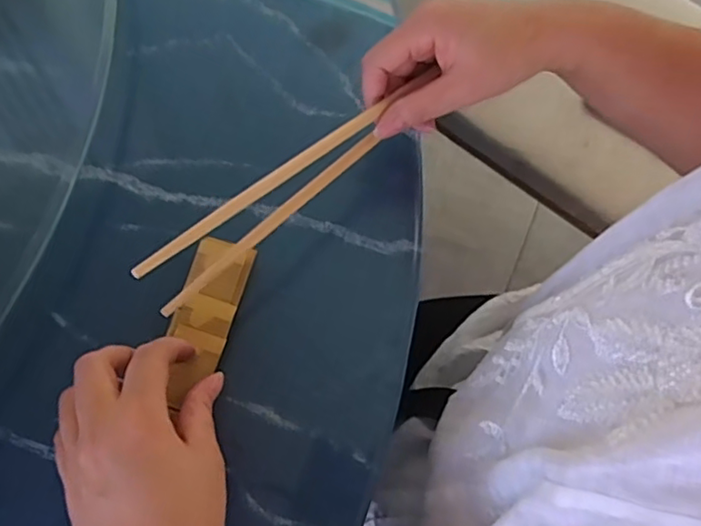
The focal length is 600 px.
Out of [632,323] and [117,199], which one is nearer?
[632,323]

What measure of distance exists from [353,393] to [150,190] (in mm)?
187

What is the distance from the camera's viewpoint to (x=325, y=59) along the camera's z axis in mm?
446

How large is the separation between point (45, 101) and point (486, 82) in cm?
38.0

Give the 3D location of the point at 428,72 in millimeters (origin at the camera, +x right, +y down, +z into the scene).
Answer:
(48, -117, 376)

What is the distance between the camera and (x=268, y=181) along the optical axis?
12.73 inches

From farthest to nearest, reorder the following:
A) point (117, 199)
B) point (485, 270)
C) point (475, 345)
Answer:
point (485, 270) → point (475, 345) → point (117, 199)

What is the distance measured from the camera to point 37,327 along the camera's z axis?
0.359m

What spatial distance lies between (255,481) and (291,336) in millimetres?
86

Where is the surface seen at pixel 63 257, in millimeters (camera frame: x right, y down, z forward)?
(-183, -3, 375)

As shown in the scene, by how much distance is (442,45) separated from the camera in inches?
13.64

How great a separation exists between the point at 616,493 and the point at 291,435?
17.8 cm

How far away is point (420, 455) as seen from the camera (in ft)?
1.420

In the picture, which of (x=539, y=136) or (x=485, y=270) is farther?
(x=485, y=270)

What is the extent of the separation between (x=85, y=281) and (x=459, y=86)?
0.255 m

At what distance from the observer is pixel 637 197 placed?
29.38 inches

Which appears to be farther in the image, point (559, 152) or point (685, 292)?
point (559, 152)

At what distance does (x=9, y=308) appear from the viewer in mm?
360

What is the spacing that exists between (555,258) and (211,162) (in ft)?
3.274

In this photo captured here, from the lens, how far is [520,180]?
824 mm

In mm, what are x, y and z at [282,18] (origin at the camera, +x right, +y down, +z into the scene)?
(-52, -184, 453)

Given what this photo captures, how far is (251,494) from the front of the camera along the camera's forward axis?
1.087 ft

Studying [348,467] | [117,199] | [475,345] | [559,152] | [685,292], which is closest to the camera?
[685,292]
